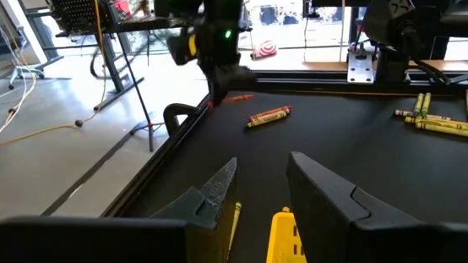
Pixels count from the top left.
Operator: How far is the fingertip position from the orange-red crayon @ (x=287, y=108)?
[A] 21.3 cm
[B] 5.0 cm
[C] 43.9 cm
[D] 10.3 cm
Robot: [C] 43.9 cm
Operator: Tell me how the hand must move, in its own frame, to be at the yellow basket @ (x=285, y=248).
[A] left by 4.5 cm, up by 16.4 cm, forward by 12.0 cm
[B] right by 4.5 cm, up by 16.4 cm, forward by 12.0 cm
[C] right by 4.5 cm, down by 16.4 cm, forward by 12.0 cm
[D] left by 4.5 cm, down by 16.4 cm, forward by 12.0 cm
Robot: [C] right by 4.5 cm, down by 16.4 cm, forward by 12.0 cm
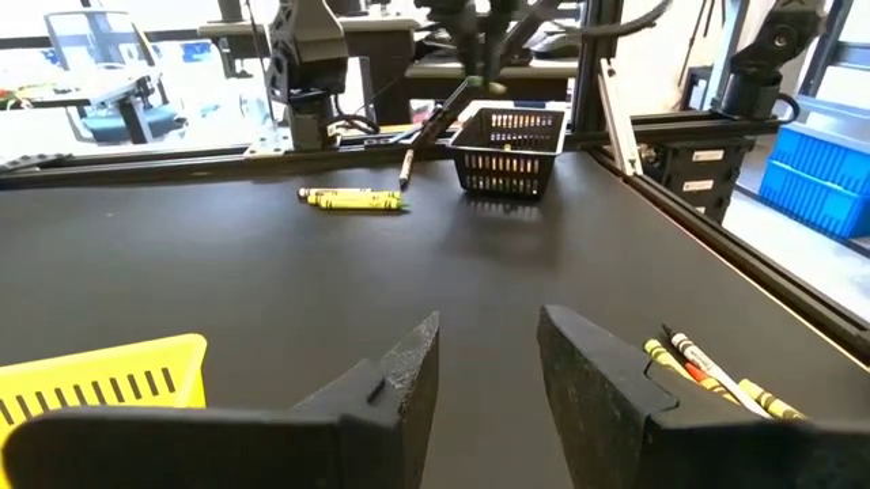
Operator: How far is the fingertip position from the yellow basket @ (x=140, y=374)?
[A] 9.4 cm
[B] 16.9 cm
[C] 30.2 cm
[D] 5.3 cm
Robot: [B] 16.9 cm
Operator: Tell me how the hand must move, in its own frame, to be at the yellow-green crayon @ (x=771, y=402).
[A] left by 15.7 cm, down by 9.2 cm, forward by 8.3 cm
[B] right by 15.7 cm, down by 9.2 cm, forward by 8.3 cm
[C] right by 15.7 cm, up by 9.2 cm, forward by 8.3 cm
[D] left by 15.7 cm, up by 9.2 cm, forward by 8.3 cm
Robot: [B] right by 15.7 cm, down by 9.2 cm, forward by 8.3 cm
